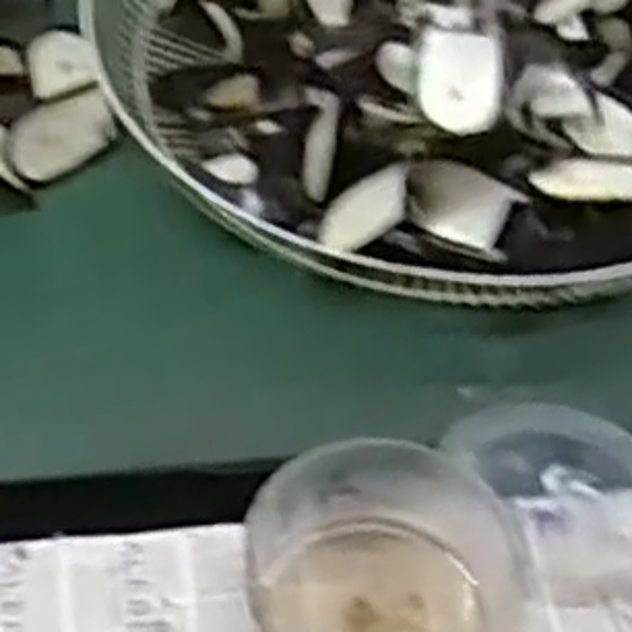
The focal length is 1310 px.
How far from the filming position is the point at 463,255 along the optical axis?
2.375 feet

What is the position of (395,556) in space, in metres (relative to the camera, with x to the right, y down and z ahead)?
(0.037, 0.112, 0.603)

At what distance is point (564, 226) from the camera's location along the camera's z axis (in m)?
0.717

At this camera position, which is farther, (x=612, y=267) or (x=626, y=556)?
(x=612, y=267)

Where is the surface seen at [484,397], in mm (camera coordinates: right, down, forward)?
(92, 45, 714)

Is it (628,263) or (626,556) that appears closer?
(626,556)

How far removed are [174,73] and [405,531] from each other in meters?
0.349

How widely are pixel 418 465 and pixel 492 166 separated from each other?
0.222 meters

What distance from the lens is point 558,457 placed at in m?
0.657

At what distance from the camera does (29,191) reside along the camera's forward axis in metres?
0.771

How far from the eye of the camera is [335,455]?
1.910ft

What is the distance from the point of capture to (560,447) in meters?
0.662

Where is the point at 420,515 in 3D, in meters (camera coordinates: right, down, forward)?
(0.047, 0.089, 0.581)

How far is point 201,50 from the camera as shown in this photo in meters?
0.824

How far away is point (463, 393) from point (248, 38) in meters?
0.268

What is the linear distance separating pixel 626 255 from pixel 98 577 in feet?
1.111

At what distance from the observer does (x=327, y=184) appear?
2.453ft

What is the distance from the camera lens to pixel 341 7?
77.7cm

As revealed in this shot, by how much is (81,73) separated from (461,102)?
9.23 inches

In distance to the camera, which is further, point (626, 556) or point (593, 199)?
point (593, 199)

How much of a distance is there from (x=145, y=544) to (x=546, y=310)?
257 mm
